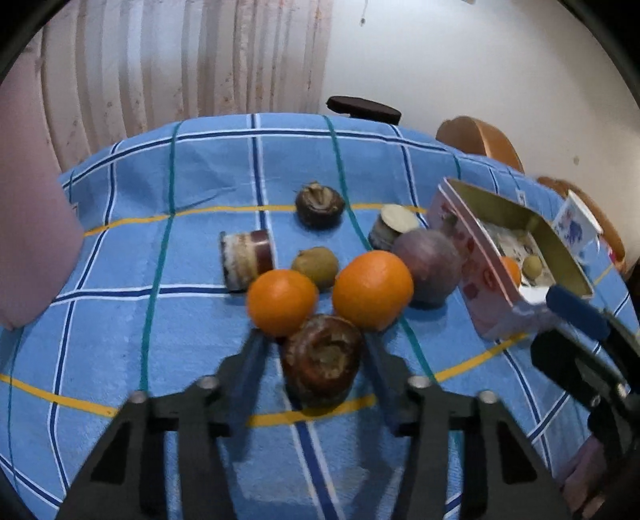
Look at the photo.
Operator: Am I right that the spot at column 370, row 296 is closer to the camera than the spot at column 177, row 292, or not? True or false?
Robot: true
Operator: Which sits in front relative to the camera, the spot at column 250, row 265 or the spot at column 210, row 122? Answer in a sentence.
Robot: It's the spot at column 250, row 265.
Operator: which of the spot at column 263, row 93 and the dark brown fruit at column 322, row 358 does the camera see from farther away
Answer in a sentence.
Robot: My answer is the spot at column 263, row 93.
